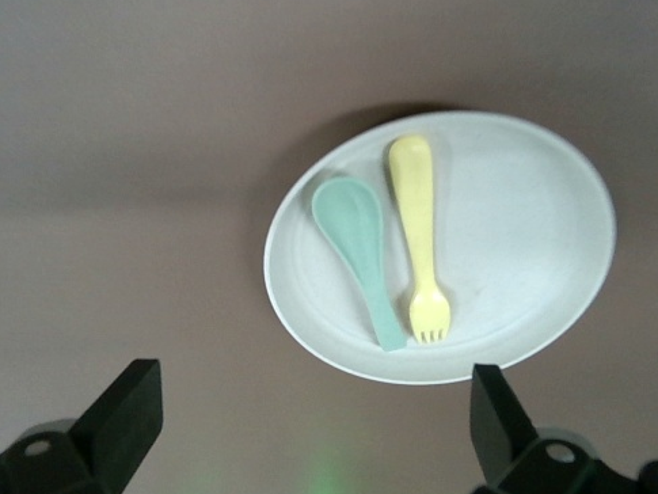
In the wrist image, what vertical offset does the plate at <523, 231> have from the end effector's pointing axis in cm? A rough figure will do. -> up: 3
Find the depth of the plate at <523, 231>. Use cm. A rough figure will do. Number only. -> 32
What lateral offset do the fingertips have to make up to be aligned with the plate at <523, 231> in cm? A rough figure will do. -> right: 11
